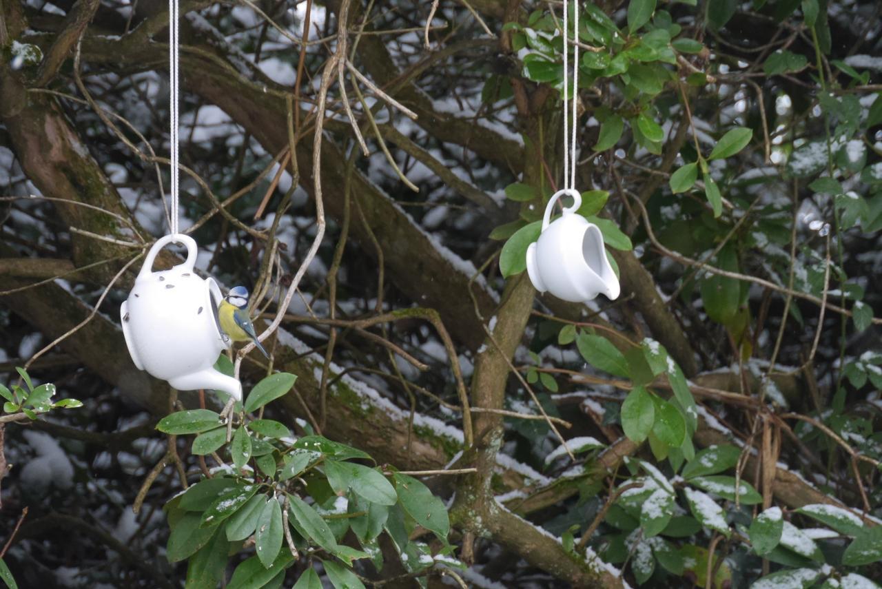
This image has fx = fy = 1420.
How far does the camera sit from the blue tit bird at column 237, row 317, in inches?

73.0 in

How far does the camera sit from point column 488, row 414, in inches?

105.1 in

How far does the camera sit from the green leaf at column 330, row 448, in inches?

77.0 in

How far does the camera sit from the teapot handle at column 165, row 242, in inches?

70.3 in

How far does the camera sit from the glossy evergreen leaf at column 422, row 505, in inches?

83.9 in

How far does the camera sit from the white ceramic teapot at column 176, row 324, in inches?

66.5 in

